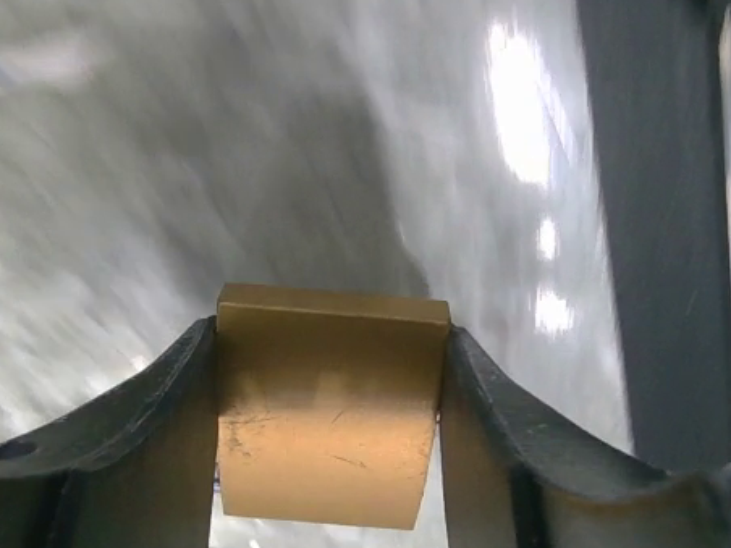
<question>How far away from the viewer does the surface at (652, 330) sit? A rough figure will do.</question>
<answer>0.17 meters</answer>
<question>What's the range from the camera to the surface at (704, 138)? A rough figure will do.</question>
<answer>0.15 meters</answer>
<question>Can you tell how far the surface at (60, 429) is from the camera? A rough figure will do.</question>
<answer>0.09 meters</answer>
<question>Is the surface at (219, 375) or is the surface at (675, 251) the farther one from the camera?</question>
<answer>the surface at (675, 251)</answer>
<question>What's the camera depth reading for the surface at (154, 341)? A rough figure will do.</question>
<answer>0.17 meters</answer>
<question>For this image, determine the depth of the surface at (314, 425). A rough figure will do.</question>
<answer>0.14 meters</answer>
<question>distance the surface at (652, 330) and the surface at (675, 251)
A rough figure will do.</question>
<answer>0.02 meters</answer>
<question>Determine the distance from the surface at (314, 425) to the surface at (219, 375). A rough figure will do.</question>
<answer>0.03 meters</answer>
